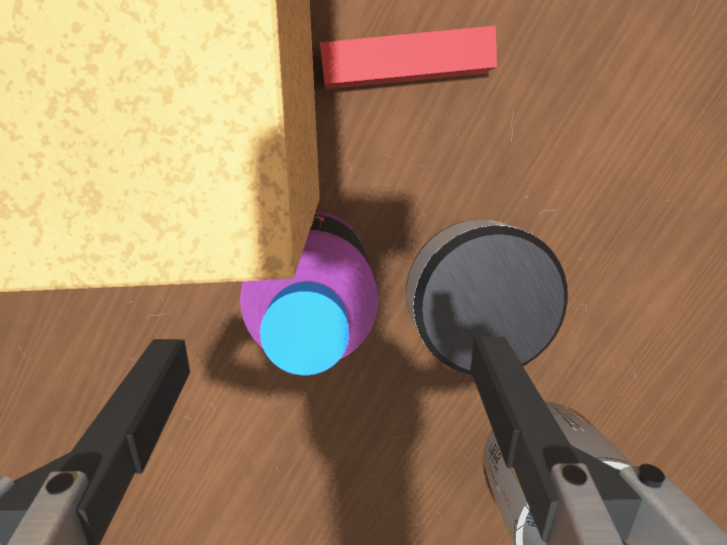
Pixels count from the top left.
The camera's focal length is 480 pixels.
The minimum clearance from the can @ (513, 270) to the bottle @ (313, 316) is 2.6 cm.
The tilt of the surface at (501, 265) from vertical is 90°.
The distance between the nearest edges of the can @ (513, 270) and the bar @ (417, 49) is 7.9 cm.
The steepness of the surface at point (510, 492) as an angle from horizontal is 89°.
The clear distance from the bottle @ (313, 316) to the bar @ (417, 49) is 6.6 cm.
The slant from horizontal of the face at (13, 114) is 0°.
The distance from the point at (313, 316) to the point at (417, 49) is 15.5 cm.
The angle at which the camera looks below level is 76°.
